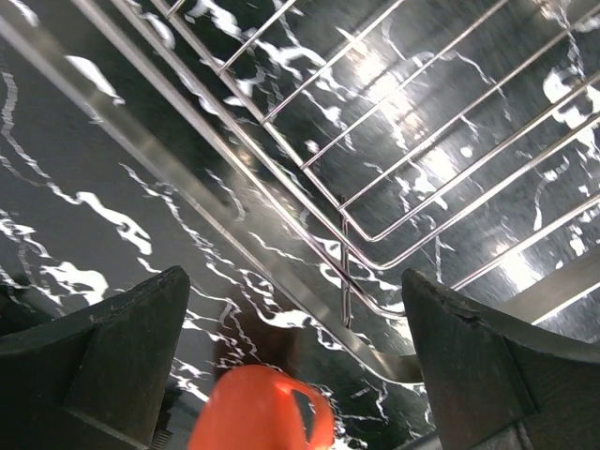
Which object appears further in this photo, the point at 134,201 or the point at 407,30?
the point at 134,201

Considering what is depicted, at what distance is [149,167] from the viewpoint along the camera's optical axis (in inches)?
8.21

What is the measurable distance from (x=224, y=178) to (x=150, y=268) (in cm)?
8.0

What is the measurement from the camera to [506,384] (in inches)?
3.02

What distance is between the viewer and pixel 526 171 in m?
0.219

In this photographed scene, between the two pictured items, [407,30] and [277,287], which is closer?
[407,30]

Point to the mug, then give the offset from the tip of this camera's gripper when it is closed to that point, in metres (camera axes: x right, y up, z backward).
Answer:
(258, 412), offset (-0.025, -0.095, -0.076)

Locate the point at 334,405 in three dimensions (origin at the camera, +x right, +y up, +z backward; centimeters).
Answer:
(2.7, -14.4, -29.6)

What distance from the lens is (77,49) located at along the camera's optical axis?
0.597 feet

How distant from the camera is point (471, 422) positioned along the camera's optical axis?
0.092m

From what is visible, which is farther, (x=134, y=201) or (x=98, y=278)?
(x=98, y=278)

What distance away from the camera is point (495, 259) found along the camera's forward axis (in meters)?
0.244

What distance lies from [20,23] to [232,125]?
11.0 centimetres

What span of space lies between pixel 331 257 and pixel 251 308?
6.7cm

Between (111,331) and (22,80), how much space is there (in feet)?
0.568

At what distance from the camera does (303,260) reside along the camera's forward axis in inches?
9.39

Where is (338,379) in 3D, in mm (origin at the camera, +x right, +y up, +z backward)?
(29, -118, -285)

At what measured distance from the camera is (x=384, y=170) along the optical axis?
0.215 metres
